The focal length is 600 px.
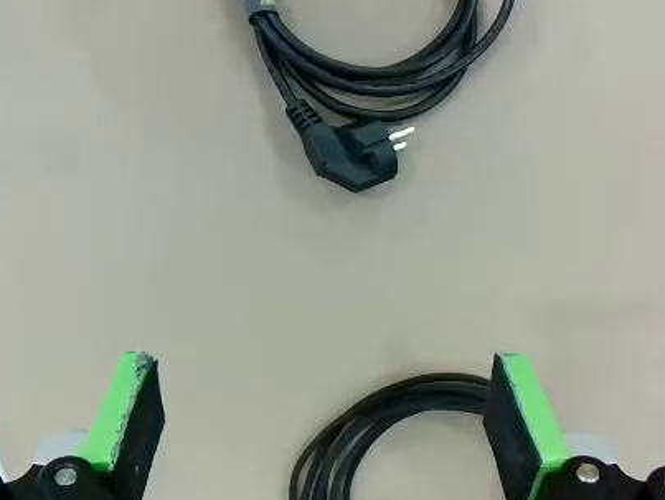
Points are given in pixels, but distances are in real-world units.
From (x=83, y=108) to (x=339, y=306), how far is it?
188mm

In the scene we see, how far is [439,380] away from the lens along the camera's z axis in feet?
1.072

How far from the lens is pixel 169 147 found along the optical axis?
0.325 metres

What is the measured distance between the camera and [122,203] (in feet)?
1.064

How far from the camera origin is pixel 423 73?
0.327m

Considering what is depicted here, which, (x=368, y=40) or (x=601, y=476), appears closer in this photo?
(x=601, y=476)

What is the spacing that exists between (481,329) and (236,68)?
20.5 centimetres

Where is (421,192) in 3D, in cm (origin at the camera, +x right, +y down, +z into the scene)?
(5.0, -3.2, 33.4)

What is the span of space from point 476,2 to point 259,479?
305mm

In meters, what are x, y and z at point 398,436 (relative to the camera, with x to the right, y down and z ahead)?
(0.039, 0.109, 0.335)

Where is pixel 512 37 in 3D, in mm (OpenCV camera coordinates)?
(110, -128, 336)

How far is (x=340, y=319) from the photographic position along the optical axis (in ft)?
1.091

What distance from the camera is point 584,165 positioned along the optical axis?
1.114 feet

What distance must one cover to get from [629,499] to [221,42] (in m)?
0.309

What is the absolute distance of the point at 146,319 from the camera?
1.070 ft

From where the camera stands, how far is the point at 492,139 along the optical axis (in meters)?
0.336

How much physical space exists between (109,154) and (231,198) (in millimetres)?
77

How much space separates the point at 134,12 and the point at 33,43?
6.7 cm

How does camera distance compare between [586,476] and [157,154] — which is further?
[157,154]

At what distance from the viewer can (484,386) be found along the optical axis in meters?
0.327
